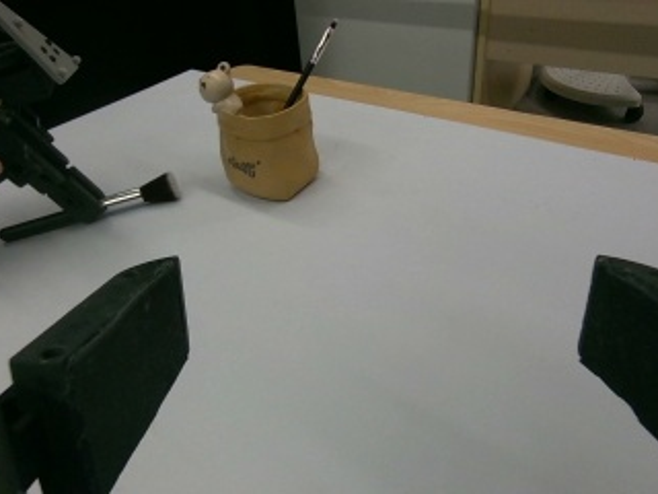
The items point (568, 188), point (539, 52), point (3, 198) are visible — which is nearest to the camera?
point (568, 188)

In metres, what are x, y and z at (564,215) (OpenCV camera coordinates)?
(0.174, -0.024, 0.324)

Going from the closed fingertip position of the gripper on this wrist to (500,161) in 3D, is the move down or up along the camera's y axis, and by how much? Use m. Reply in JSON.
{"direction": "up", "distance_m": 0.082}

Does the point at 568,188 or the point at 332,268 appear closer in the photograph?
the point at 332,268

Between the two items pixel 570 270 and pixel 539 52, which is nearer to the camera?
pixel 570 270

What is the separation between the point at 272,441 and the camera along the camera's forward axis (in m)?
0.217

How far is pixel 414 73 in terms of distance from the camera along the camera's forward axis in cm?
156.0

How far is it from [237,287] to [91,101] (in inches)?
39.05

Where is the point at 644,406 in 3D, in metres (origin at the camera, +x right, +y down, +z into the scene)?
(0.058, 0.029, 0.079)

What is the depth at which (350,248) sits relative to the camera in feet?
1.060

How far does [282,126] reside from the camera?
1.120 feet

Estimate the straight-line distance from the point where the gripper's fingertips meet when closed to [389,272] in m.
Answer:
0.190

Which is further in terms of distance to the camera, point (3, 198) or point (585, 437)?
point (3, 198)

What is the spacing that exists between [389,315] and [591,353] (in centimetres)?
18.0

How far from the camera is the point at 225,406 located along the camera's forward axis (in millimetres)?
236

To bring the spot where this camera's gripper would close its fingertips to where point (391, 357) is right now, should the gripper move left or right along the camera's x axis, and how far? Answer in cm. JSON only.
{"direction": "right", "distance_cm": 2.3}

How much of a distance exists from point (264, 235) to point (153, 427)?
0.520ft

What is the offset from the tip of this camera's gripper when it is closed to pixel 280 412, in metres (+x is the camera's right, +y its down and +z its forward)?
(-0.037, 0.078, 0.117)

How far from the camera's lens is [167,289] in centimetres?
8.5

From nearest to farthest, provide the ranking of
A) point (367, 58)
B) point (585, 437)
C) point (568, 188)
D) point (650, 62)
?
1. point (585, 437)
2. point (568, 188)
3. point (650, 62)
4. point (367, 58)

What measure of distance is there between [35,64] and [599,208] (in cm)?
41.2

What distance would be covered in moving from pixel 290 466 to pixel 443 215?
21.2cm

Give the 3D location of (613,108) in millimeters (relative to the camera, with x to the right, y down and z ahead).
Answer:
(1132, -552, 1728)

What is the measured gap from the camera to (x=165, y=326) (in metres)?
0.083

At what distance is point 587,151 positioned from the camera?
0.388 meters

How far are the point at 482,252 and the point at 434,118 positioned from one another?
219mm

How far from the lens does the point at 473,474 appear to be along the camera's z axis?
19.4 centimetres
